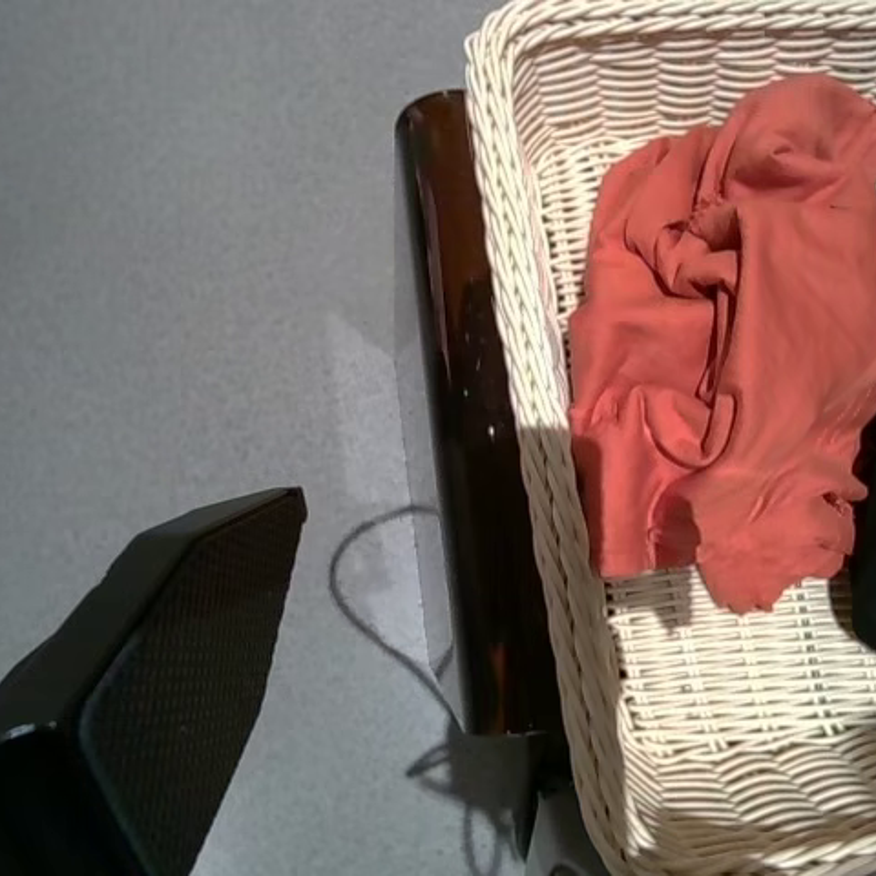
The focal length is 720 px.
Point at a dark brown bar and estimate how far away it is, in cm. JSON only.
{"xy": [468, 418], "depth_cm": 28.5}
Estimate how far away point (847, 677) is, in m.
0.283
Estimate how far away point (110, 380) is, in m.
0.656
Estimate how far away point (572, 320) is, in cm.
26.2
